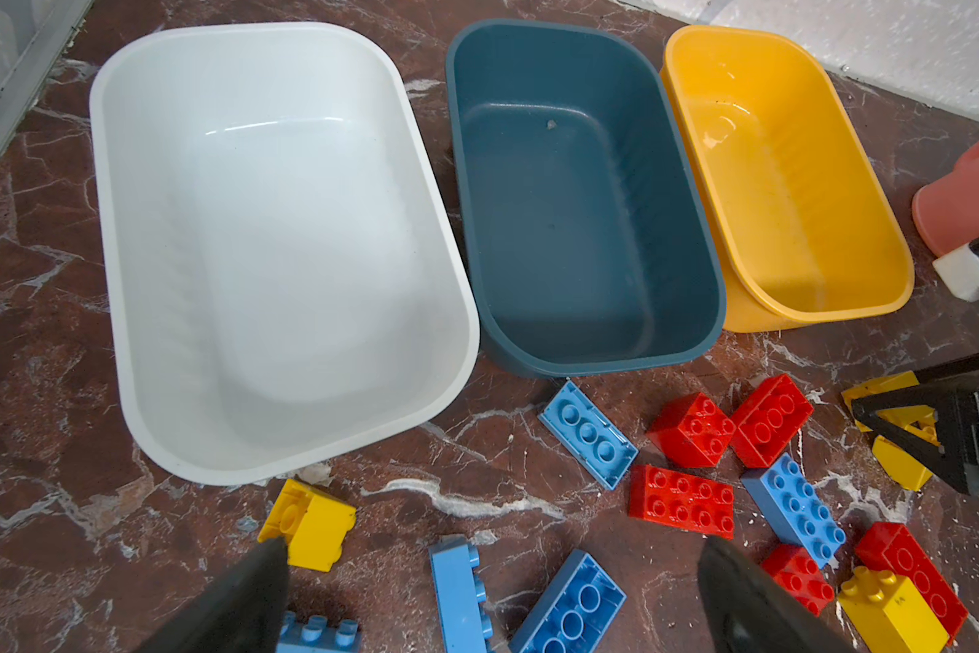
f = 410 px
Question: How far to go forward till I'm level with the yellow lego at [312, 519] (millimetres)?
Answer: 87 mm

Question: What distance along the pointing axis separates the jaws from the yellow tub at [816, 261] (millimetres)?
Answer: 289 mm

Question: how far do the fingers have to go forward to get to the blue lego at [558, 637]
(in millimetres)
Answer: 71 mm

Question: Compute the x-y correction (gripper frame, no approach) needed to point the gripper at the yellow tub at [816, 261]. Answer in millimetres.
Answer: right: 294 mm, down: 27 mm

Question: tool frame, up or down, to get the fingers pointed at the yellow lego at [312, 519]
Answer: down

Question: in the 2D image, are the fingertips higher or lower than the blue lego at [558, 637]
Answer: higher

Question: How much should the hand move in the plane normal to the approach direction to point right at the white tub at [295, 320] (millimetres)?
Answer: left: 123 mm, down: 26 mm

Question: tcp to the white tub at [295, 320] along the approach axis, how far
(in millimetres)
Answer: 178 mm

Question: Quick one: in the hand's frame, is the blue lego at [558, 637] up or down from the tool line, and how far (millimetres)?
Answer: down: 160 mm

